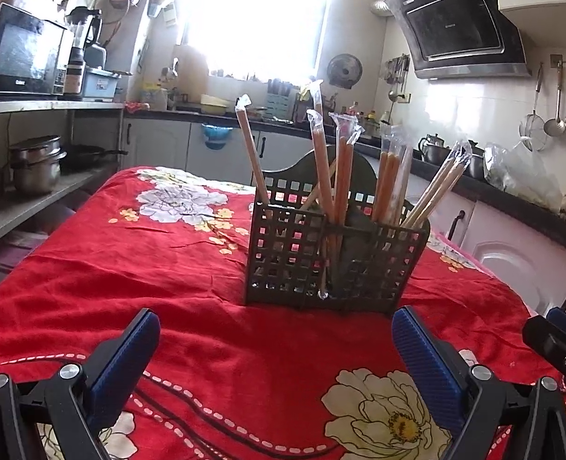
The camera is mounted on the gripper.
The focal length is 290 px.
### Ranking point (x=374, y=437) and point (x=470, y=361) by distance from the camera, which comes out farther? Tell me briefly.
Point (x=470, y=361) is the farther one.

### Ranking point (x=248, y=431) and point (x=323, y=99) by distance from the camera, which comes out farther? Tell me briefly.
Point (x=323, y=99) is the farther one.

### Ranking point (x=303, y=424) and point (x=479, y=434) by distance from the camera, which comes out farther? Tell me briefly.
Point (x=303, y=424) is the farther one.

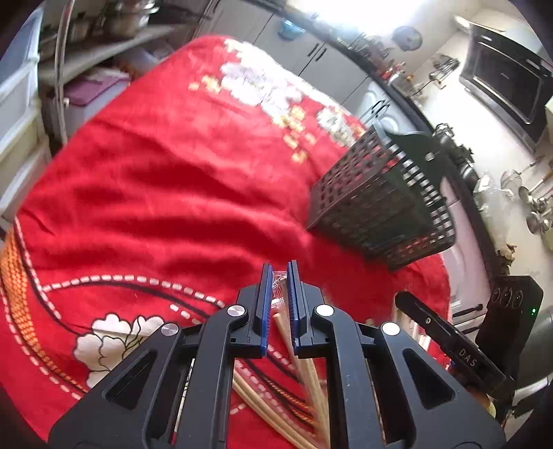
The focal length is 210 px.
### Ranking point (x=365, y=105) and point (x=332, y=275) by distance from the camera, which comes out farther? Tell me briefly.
Point (x=365, y=105) is the farther one.

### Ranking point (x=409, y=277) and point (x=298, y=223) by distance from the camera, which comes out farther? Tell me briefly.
Point (x=409, y=277) is the farther one.

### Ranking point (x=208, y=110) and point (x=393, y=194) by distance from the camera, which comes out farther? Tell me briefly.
Point (x=208, y=110) is the farther one.

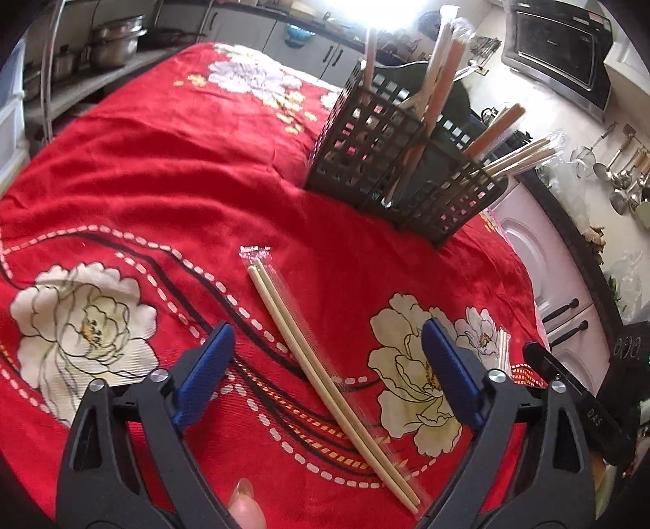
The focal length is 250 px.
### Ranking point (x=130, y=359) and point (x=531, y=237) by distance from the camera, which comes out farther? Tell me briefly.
Point (x=531, y=237) is the farther one.

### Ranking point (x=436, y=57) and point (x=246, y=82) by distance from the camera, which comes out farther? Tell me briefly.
Point (x=246, y=82) is the farther one.

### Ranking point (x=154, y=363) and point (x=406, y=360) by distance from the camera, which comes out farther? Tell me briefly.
Point (x=406, y=360) is the farther one.

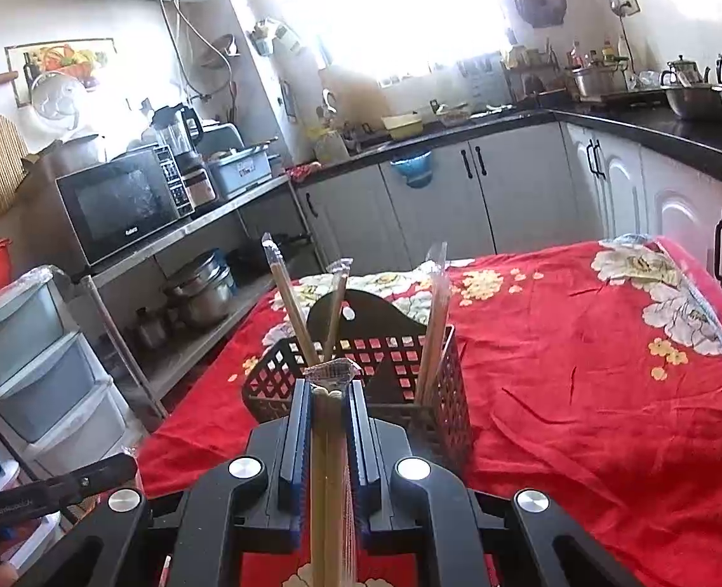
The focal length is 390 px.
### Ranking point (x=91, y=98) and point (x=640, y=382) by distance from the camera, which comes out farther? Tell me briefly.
Point (x=91, y=98) is the farther one.

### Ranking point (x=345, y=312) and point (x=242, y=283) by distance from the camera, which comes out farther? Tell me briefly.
Point (x=242, y=283) is the farther one.

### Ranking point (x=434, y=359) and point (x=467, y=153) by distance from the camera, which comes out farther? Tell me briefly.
Point (x=467, y=153) is the farther one.

